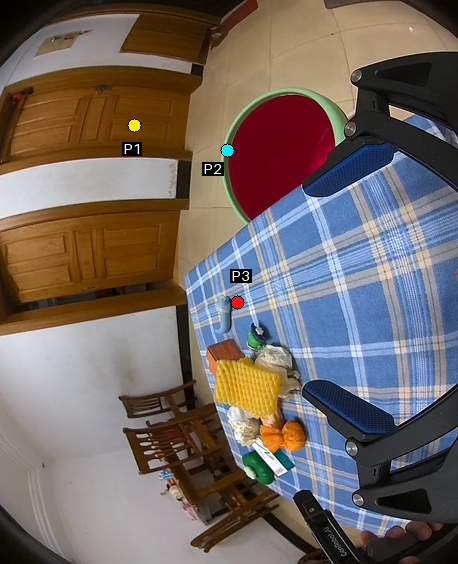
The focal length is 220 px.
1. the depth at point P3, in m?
0.344 metres.
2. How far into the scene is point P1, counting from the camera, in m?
1.415 metres.
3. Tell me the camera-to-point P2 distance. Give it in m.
0.334 metres.
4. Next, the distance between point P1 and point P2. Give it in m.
1.908 metres.
